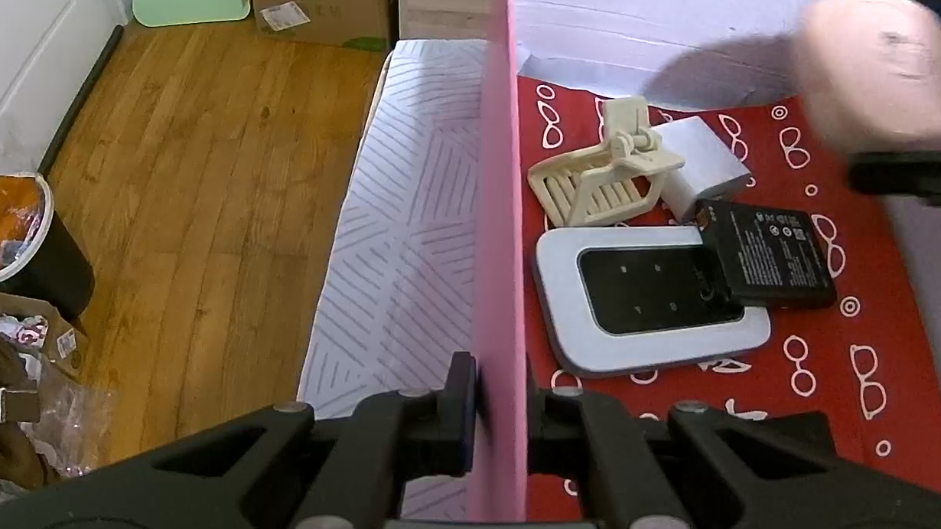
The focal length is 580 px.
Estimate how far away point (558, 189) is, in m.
0.219
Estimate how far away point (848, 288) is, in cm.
21.8
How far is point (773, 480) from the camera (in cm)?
6.5
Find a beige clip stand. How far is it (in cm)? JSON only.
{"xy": [587, 186], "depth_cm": 20.8}
